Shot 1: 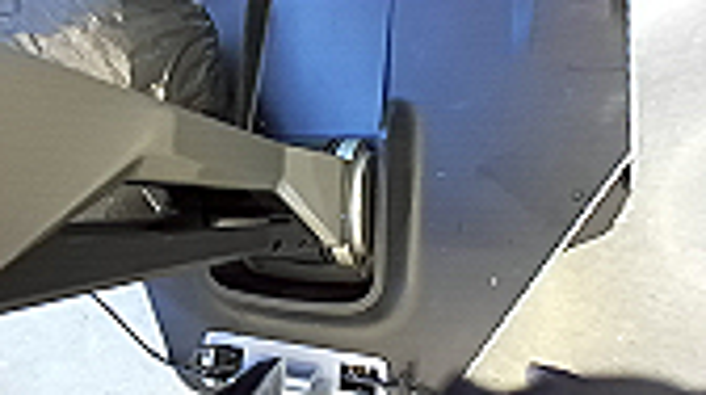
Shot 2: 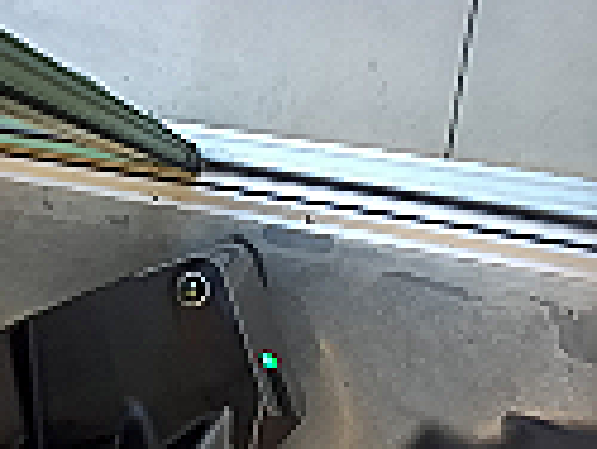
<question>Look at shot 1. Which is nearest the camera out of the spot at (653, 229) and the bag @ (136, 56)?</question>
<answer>bag @ (136, 56)</answer>
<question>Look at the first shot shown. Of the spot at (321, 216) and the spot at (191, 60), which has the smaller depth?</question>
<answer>spot at (321, 216)</answer>
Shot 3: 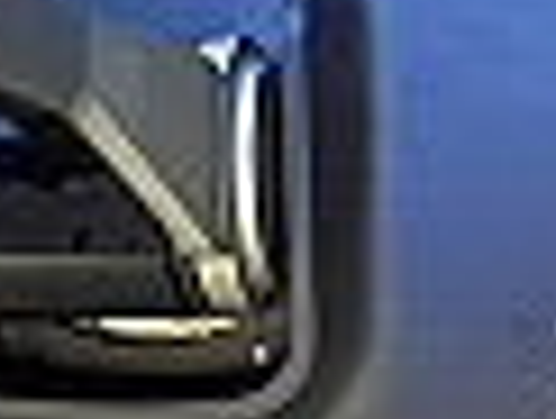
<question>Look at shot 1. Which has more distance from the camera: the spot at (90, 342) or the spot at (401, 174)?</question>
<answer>spot at (90, 342)</answer>
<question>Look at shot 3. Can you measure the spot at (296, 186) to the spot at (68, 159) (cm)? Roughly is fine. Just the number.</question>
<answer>12</answer>
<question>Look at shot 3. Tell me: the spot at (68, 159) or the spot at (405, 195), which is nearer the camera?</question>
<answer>spot at (68, 159)</answer>
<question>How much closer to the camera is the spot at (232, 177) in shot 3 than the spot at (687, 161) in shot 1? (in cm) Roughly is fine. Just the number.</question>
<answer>23</answer>
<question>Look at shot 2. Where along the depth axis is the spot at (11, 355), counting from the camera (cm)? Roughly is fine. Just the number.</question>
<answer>80</answer>
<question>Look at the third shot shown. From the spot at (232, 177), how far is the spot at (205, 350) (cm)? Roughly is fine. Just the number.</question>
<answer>14</answer>
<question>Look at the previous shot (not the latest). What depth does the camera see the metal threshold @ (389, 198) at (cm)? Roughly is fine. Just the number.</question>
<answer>94</answer>
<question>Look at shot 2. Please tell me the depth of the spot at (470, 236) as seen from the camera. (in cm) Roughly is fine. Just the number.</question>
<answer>90</answer>
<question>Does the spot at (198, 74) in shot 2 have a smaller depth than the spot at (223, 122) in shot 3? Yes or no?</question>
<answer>no</answer>
